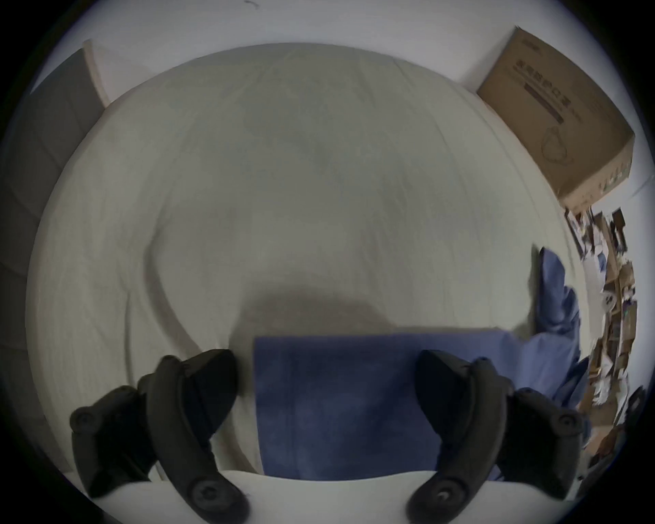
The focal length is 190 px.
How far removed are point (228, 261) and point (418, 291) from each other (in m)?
0.113

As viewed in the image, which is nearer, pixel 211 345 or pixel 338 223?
pixel 211 345

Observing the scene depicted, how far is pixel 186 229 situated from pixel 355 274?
0.110 metres

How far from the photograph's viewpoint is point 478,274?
121 mm

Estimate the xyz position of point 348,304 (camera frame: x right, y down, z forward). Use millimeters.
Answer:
(11, 22, 101)

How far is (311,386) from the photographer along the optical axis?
8.4 cm

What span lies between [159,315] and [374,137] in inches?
8.49

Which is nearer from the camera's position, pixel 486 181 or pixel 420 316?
pixel 420 316

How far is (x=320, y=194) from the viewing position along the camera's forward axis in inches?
4.79

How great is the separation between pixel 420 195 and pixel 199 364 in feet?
0.564

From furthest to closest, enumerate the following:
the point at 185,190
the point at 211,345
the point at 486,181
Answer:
the point at 486,181 > the point at 185,190 > the point at 211,345

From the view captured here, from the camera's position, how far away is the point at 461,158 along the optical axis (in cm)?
16.8

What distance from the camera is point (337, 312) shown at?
3.91 inches

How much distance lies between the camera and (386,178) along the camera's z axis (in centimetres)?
13.5

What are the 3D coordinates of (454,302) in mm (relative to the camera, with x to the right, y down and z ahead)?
(85, 26, 110)

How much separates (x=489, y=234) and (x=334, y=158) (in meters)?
0.153

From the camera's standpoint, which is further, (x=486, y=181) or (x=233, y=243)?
(x=486, y=181)

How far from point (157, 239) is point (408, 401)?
0.187 m

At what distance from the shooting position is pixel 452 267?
118 mm

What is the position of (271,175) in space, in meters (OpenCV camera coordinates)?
(-0.039, -0.061, 0.122)

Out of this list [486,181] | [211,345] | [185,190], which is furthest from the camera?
[486,181]

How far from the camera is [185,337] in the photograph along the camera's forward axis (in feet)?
0.272

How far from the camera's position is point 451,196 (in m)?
0.141
